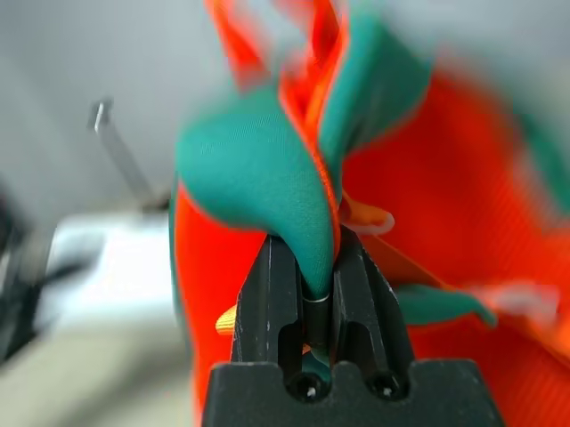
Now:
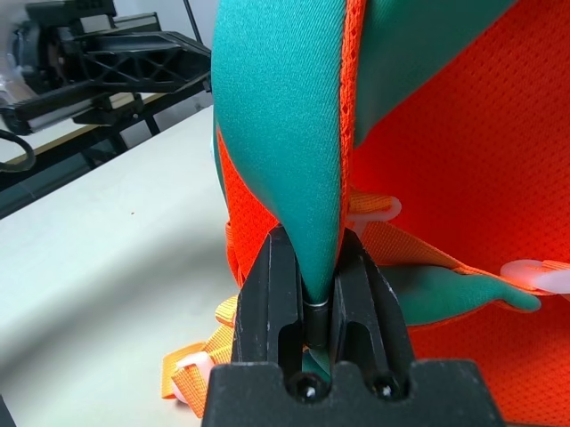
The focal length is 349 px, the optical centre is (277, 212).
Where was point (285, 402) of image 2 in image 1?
on the gripper
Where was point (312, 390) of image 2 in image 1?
on the gripper
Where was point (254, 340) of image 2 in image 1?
on the gripper
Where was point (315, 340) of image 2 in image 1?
on the gripper
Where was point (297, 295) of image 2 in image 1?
on the gripper
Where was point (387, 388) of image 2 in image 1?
on the gripper
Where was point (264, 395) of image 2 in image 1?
on the gripper
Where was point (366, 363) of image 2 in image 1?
on the gripper
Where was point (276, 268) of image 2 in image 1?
on the gripper
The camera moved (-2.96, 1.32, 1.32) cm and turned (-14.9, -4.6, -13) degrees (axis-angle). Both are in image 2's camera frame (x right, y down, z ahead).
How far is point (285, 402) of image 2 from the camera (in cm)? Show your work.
Match in image 1: it moves with the camera, so can't triangulate
Depth ≈ 5.6 cm
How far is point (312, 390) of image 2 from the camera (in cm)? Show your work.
Match in image 1: it moves with the camera, so can't triangulate
Depth ≈ 6.3 cm
